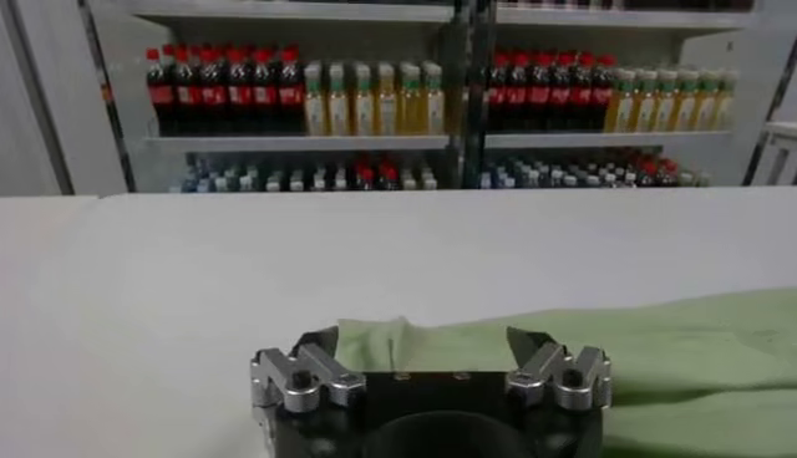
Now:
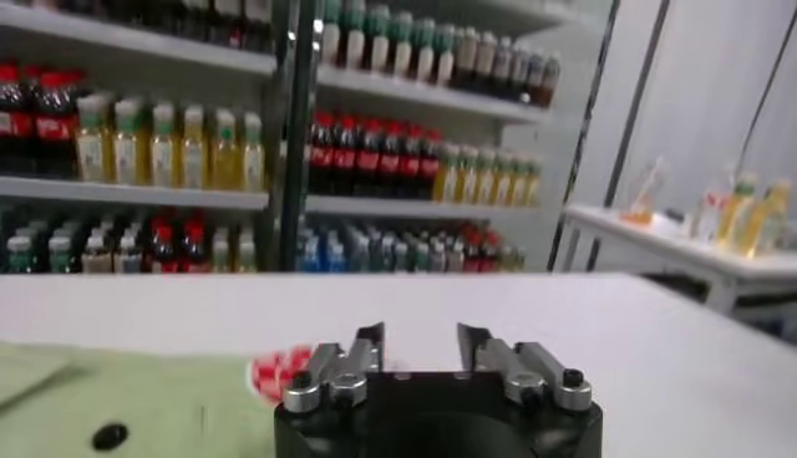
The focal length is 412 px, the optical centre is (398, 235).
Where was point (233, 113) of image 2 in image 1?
[416, 64]
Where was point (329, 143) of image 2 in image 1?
[502, 82]
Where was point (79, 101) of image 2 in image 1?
[304, 70]
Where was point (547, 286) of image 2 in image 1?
[761, 197]
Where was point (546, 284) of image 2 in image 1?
[759, 195]
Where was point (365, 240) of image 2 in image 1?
[535, 173]
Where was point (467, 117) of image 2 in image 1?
[640, 36]
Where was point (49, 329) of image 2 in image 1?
[394, 220]
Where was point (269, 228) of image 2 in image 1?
[453, 166]
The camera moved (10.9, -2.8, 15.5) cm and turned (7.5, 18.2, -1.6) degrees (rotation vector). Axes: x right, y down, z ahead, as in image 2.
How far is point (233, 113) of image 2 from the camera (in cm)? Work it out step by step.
Same point in image 1: (416, 64)
Lens distortion: small
Corrected for the turn = (416, 64) rotated by (-7.5, -18.2, 1.6) degrees = (288, 119)
Disparity in x = 288 - 233 = 55 px
Pixels from centre = 288 - 398 = -110 px
Depth = (focal length * move right - pixels from centre * move ahead) / disparity = (412 * 10.9 - (-110) * 15.5) / 55 = (4490.8 - (-1705)) / 55 = 6195.8 / 55 = 112.7 cm
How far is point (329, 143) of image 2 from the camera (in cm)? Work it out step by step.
Same point in image 1: (502, 82)
Lens distortion: small
Corrected for the turn = (502, 82) rotated by (-7.5, -18.2, 1.6) degrees = (371, 146)
Disparity in x = 371 - 329 = 42 px
Pixels from centre = 371 - 398 = -27 px
Depth = (focal length * move right - pixels from centre * move ahead) / disparity = (412 * 10.9 - (-27) * 15.5) / 42 = (4490.8 - (-418.5)) / 42 = 4909.3 / 42 = 116.9 cm
